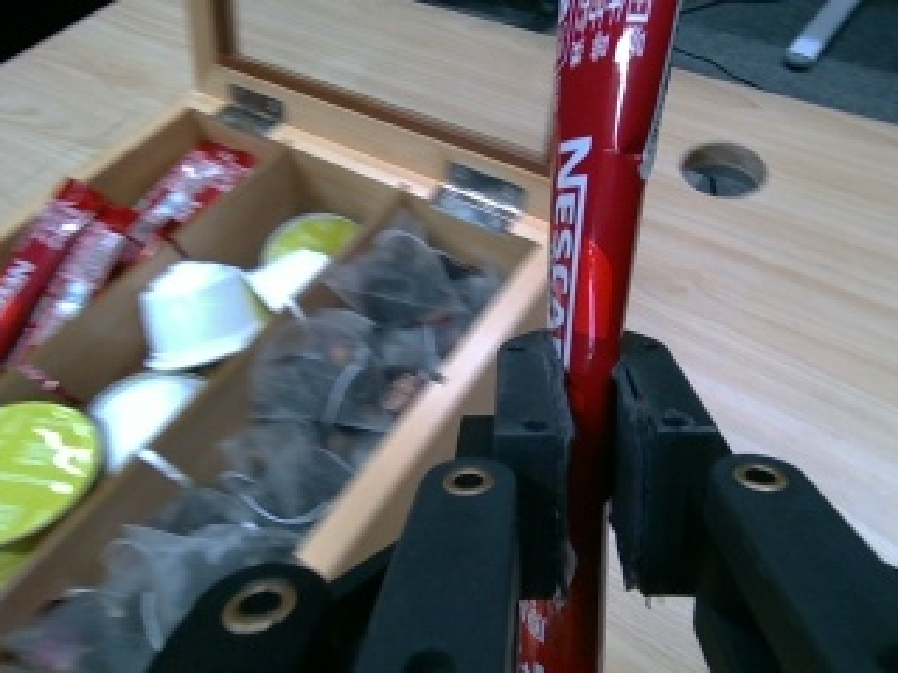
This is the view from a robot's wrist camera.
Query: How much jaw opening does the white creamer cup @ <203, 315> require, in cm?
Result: roughly 4.6 cm
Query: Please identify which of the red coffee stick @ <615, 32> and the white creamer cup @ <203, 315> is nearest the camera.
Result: the red coffee stick
